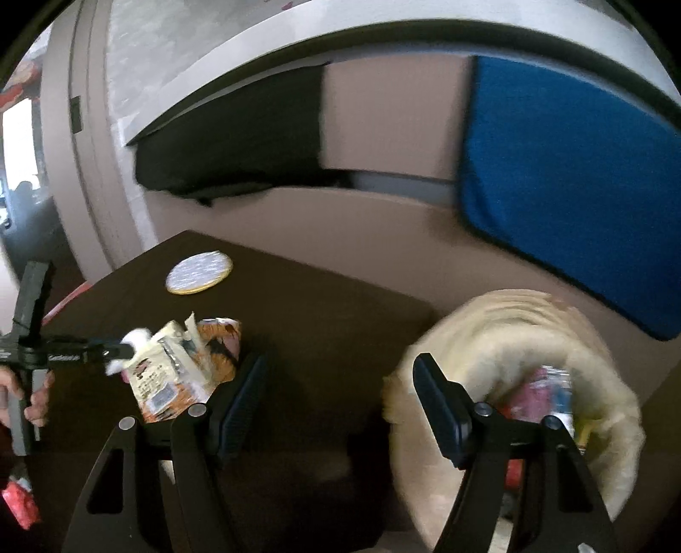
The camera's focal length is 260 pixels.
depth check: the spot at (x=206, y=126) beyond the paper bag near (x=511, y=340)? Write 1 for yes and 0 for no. 1
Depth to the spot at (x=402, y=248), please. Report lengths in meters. Looks like 0.294 meters.
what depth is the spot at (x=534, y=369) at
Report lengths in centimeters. 19.8 centimeters, roughly.
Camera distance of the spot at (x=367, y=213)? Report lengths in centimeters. Estimated at 29.3 centimeters.
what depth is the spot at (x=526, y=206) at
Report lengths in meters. 0.182 meters from the camera.
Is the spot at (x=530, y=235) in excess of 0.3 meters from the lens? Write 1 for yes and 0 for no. 0
